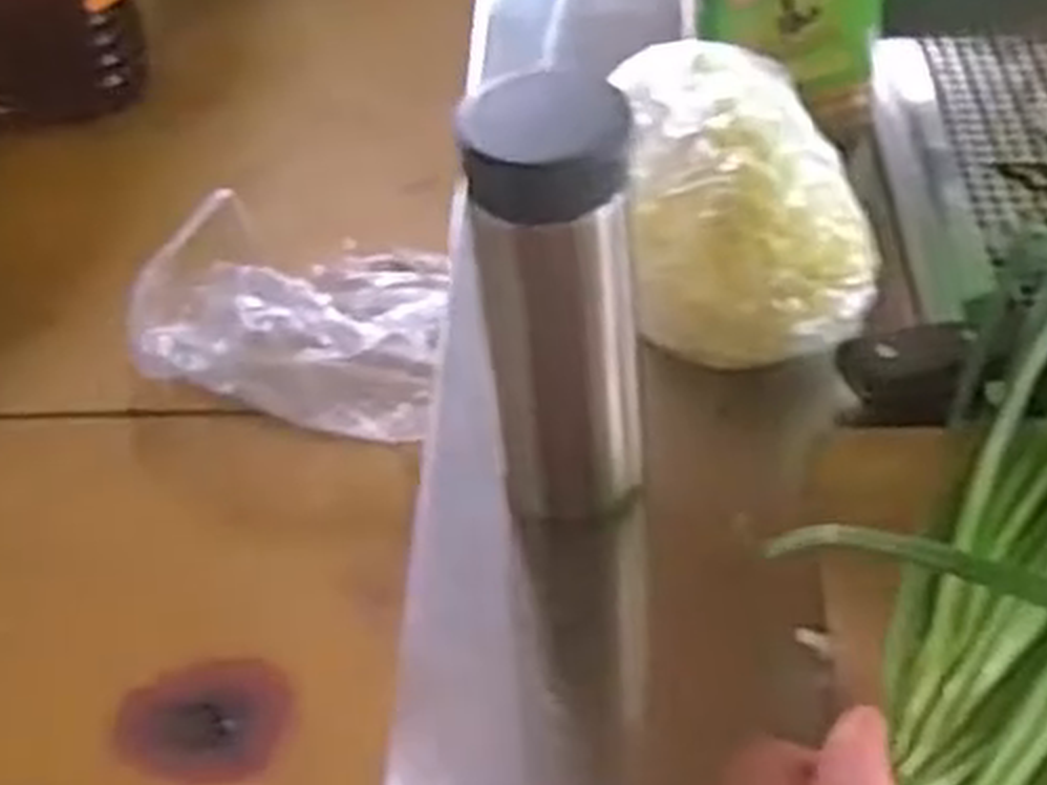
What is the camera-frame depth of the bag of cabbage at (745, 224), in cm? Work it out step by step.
Edges: (728, 43), (728, 371)
Physical size across the line of sight ≈ 15.7 cm
Size in the image = 371 − 43 = 328 px
Focal length ≈ 1390 px
Distance = focal length × physical size / size in the image = 1390 × 15.7 / 328 = 66.5 cm
